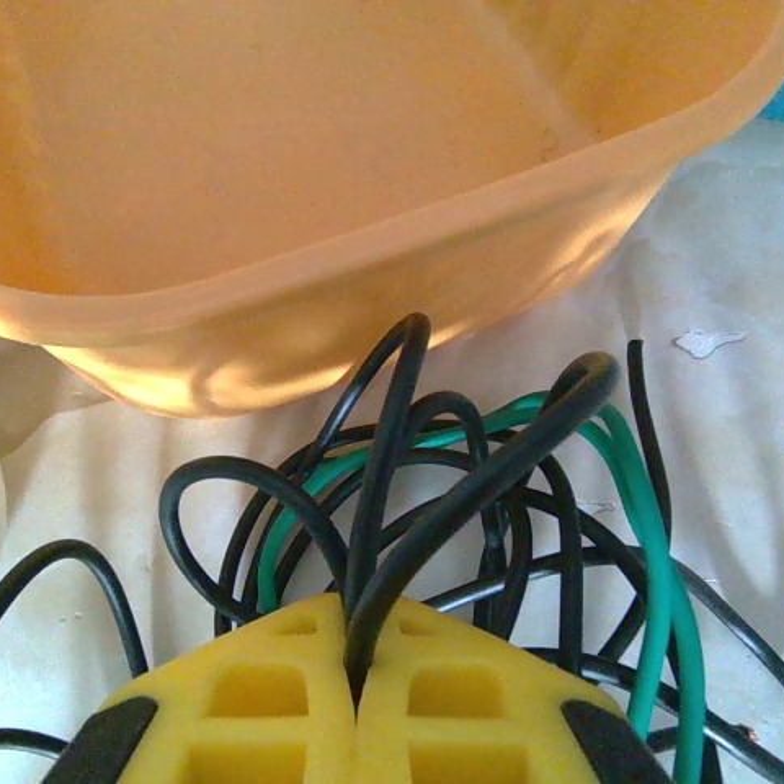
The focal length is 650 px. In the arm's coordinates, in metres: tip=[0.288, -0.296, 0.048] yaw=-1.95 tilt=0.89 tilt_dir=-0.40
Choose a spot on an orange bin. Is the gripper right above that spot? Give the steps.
Orange bin: at (196, 196)
Going straight down, the gripper lands at: (357, 631)
Offset right in the picture: about -0.041 m
Offset up in the picture: about 0.108 m
Picture right, in the arm's axes = (cos(yaw), sin(yaw)) = (cos(-1.95), sin(-1.95)) = (-0.370, -0.929)
Picture up, in the arm's axes = (-sin(yaw), cos(yaw)) = (0.929, -0.370)
Move = offset right * picture right + offset up * picture up = -0.041 * (-0.370, -0.929) + 0.108 * (0.929, -0.370) = (0.116, -0.002) m
Goal = tip + move = (0.288, -0.296) + (0.116, -0.002) = (0.404, -0.298) m
Distance to move = sqrt(0.116^2 + (-0.002)^2) = 0.116 m
Lined up (within 0.02 m)? 0.116 >= 0.02, so no
